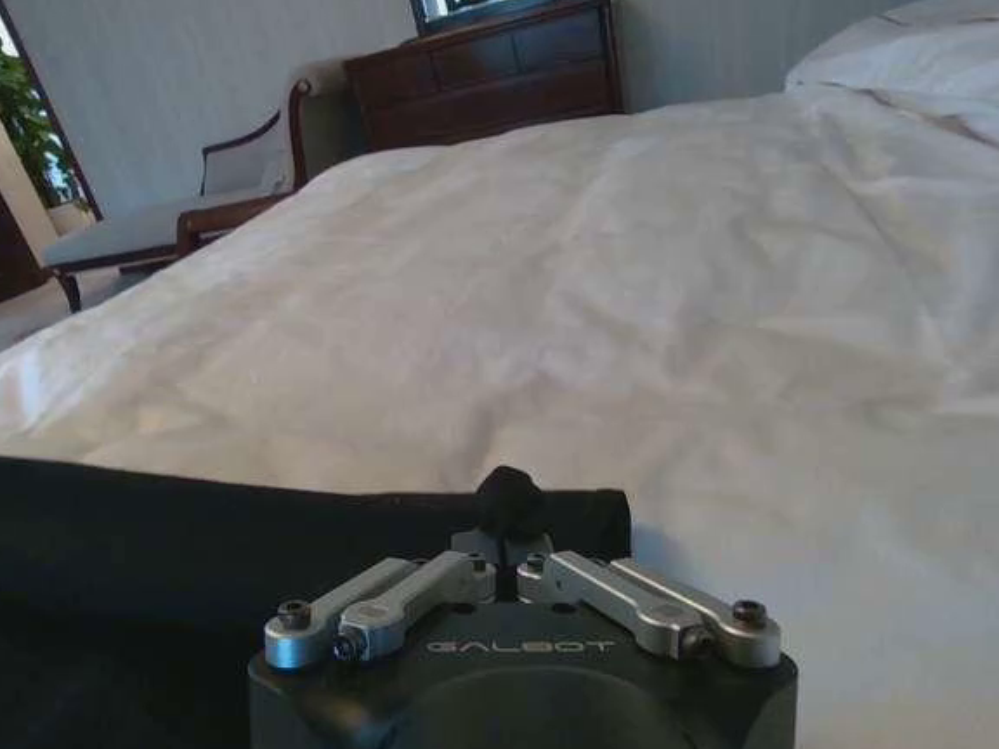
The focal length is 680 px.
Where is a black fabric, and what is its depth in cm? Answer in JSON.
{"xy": [96, 604], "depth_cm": 28.1}
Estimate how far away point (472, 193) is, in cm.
93.9
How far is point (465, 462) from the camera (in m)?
0.38
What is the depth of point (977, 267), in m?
0.43
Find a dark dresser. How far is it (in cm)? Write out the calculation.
Location: (531, 66)
Endpoints: (358, 99), (616, 51)
Apparent size = √((616 - 358)² + (99 - 51)²) = 262 px
Actual size ≈ 111.8 cm
Depth = focal length × actual size / apparent size = 680 × 111.8 / 262 = 290.2 cm
